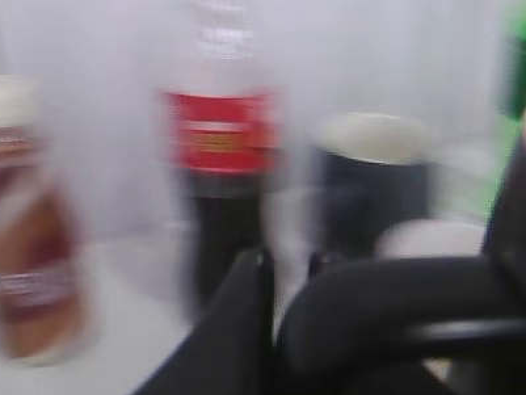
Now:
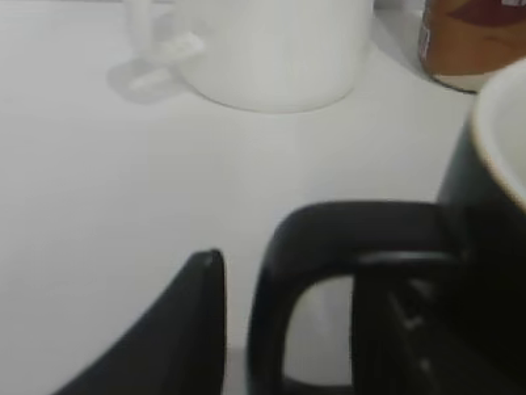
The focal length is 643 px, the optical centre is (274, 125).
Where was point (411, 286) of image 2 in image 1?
on the gripper
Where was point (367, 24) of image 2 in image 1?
out of view
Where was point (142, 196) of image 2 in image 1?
out of view
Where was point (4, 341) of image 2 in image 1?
out of view
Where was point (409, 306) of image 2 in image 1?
on the gripper
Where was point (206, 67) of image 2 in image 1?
out of view
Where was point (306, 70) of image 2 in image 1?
out of view
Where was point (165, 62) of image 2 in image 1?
out of view
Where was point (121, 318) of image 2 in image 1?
out of view
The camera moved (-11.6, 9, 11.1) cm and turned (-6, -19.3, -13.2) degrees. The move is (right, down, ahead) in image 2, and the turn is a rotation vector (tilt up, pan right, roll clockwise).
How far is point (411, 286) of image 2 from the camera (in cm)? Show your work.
In image 1: it moves with the camera, so can't triangulate
Estimated depth ~ 10.0 cm
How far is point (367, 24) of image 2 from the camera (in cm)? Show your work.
In image 1: out of view, so can't triangulate
Estimated depth ~ 28.4 cm
